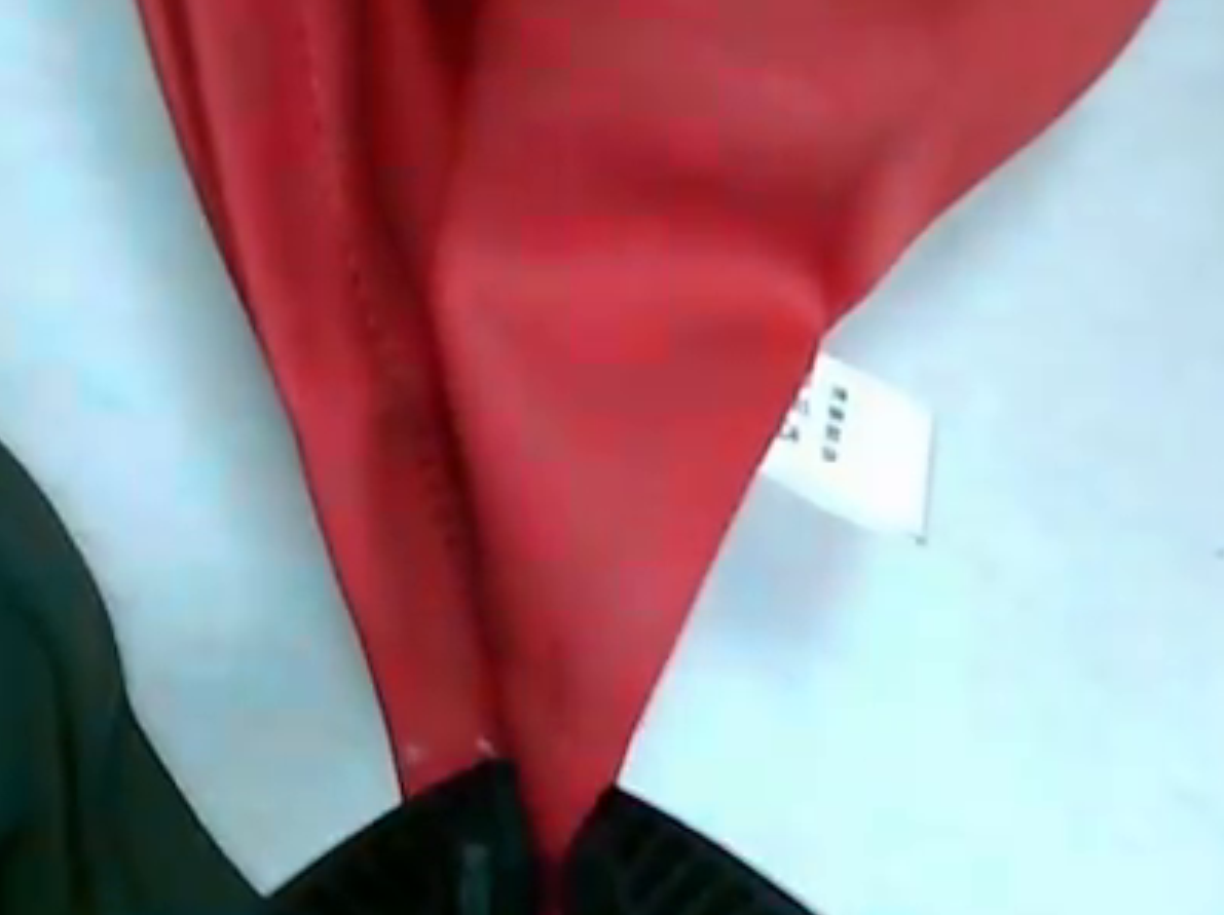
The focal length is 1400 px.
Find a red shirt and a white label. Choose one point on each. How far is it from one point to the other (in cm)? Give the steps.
Red shirt: pixel (624, 214), depth ≈ 12.4 cm
White label: pixel (852, 445), depth ≈ 14.1 cm
Offset in the image plane ≈ 3.0 cm
Depth offset = 14.1 - 12.4 = 1.7 cm
Total distance = √(offset in the image plane² + depth offset²) = √(3.0² + 1.7²) = 3.4 cm
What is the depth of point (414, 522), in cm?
13.6
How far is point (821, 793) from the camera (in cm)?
15.6
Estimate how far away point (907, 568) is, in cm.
14.5
